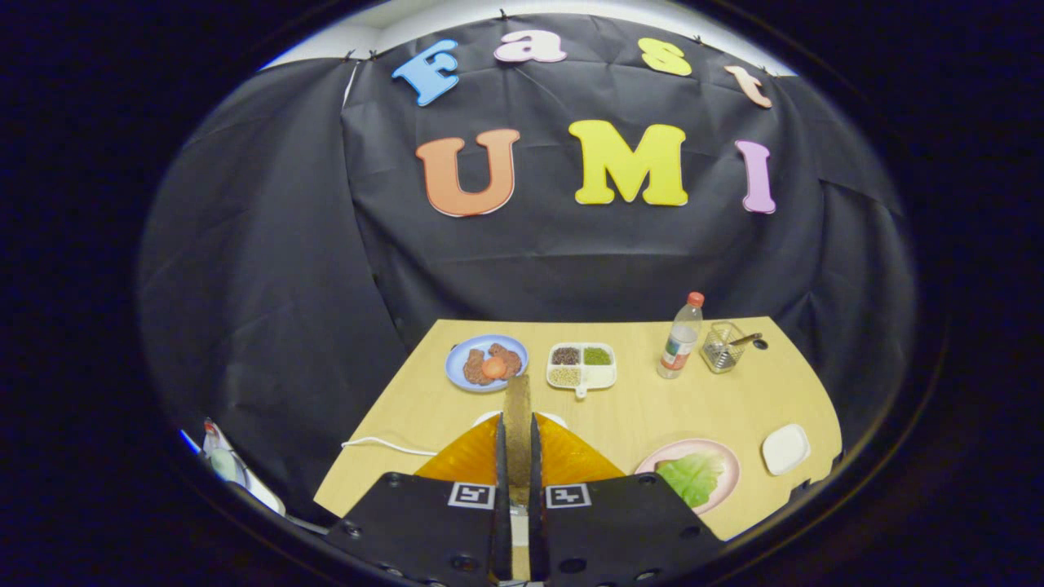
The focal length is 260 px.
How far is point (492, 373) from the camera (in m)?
0.556
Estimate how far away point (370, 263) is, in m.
0.788
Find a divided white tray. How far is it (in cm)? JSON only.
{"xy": [602, 377], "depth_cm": 53.3}
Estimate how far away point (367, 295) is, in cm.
77.7
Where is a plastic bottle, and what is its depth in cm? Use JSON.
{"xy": [679, 338], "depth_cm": 46.2}
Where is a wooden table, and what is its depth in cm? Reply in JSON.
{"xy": [652, 408], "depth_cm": 44.2}
